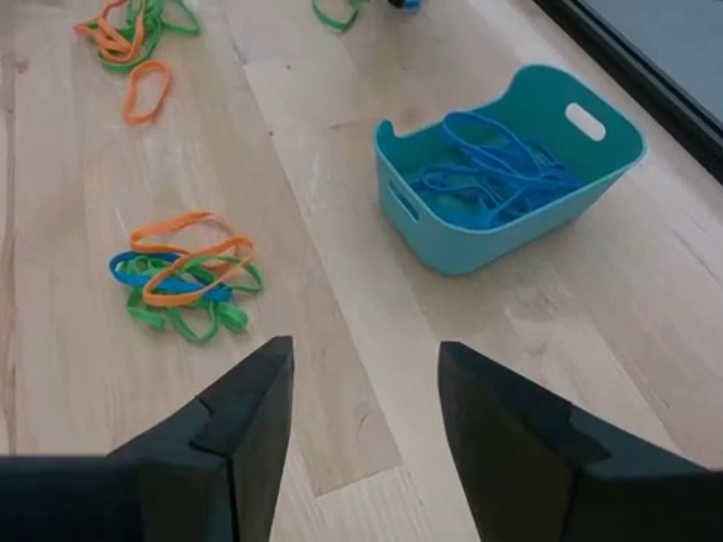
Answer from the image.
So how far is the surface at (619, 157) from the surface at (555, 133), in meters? Approx. 0.052 m.
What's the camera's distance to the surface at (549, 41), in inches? Approx. 18.2 in.
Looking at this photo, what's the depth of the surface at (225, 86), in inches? Approx. 15.8 in.
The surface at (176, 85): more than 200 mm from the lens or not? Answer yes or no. Yes.
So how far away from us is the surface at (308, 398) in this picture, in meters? Approx. 0.265 m.
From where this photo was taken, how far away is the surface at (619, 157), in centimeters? Approx. 32.1 cm.
